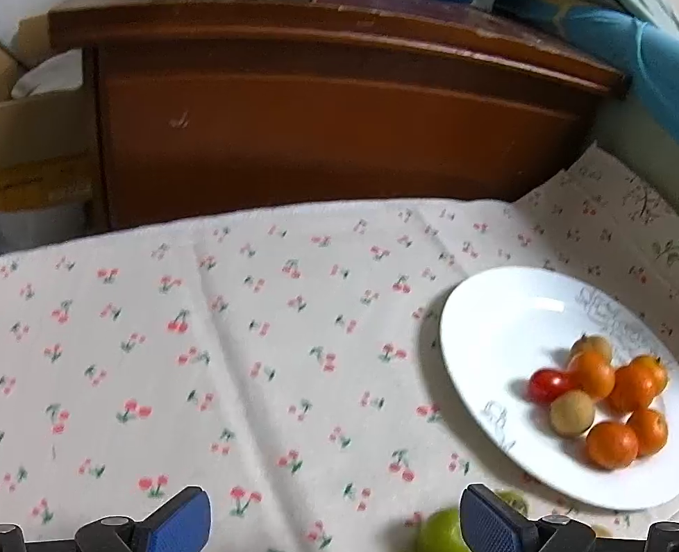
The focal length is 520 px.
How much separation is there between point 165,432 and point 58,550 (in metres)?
0.165

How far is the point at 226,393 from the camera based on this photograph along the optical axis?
264 mm

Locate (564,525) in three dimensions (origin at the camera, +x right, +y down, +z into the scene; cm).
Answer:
(4.7, 4.9, 9.0)

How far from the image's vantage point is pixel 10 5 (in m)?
0.572

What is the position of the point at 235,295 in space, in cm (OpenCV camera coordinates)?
(-6.6, 1.1, 32.3)

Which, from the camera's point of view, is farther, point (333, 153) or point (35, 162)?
point (35, 162)

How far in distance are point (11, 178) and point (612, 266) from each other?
0.603m

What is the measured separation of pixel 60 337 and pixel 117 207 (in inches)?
6.33

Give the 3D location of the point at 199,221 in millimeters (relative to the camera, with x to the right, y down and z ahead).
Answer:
(-102, -42, 373)

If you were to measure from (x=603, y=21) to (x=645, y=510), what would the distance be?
1.536 ft

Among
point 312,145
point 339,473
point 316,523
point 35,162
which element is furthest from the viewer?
point 35,162

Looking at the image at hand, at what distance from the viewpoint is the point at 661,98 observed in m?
0.383

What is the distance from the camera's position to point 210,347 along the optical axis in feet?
0.942

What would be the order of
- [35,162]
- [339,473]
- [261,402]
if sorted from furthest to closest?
[35,162] > [261,402] > [339,473]

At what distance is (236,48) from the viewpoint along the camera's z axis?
1.141 ft

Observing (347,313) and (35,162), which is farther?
(35,162)

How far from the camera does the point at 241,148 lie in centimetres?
40.4

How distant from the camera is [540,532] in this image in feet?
0.308

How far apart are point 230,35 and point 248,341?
21.1 cm

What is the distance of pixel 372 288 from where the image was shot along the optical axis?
35.1 cm

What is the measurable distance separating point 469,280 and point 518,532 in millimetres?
271

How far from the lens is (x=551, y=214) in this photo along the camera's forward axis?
1.548 ft

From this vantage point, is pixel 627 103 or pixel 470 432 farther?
pixel 627 103
